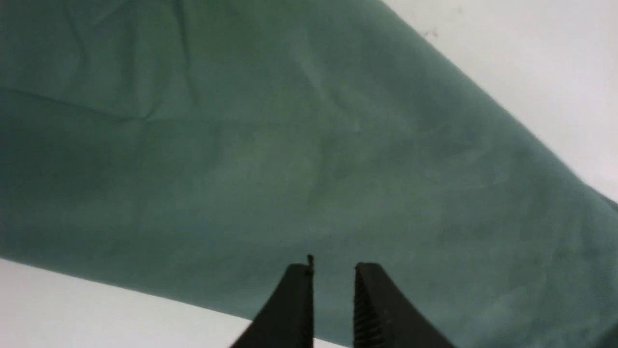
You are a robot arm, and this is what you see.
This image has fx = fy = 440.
Along the camera's viewing axis, the cloth at (290, 145) is 0.24 meters out.
Going straight from pixel (484, 177) to the cloth at (290, 145) covers 0.10 meters.
Pixel (380, 108) lies at roughly 0.23 meters from the camera.
Straight-line distance, pixel (185, 302) to pixel (163, 59): 0.14 meters.
The z-distance from the camera to pixel (484, 177) is 0.23 meters.
A string stretched from pixel (326, 288) to pixel (307, 204) would measure 0.05 meters.
